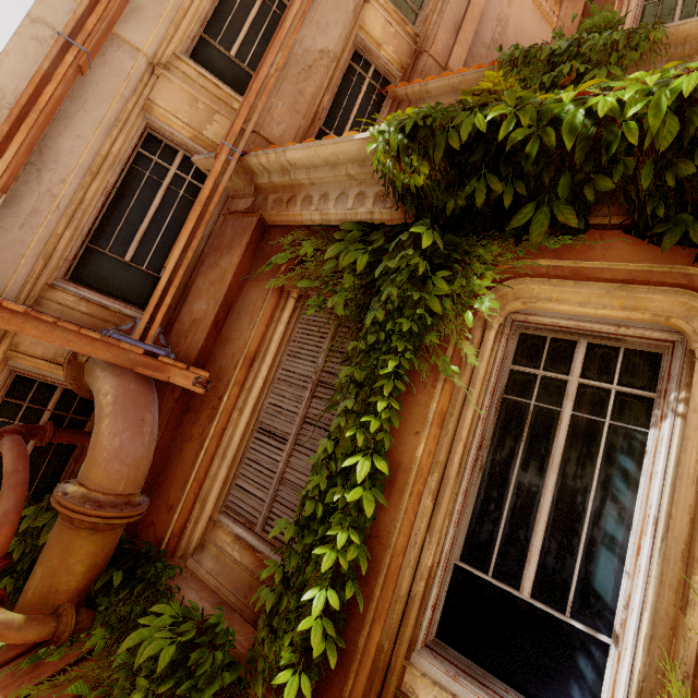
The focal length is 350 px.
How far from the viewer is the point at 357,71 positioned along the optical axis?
6961 millimetres

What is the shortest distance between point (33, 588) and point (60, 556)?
300 millimetres

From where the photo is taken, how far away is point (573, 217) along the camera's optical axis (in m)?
2.48

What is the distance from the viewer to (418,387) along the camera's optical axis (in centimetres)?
284

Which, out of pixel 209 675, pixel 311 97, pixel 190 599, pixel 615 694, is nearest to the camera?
pixel 615 694

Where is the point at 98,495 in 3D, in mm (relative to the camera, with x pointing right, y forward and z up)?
(-2075, 2893, -1216)

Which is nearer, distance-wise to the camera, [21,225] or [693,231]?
[693,231]

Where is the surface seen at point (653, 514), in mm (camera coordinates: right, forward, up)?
(1873, 2145, -1015)

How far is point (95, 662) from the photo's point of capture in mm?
2537

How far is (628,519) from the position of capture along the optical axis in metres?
2.33

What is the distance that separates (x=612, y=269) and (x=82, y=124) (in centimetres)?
612

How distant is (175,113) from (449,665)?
7.06 metres

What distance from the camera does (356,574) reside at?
259 centimetres

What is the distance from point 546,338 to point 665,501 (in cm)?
132

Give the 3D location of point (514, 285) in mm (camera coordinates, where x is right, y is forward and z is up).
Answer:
(1347, 2846, 520)

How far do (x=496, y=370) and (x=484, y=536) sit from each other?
4.22 feet

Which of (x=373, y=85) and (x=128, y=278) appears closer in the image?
(x=128, y=278)

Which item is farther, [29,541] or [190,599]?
[29,541]

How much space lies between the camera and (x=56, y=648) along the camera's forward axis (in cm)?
256

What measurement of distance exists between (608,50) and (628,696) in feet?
23.6

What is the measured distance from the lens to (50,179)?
4332mm

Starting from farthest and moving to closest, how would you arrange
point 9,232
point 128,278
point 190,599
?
point 128,278
point 9,232
point 190,599

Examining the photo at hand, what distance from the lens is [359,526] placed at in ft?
8.59
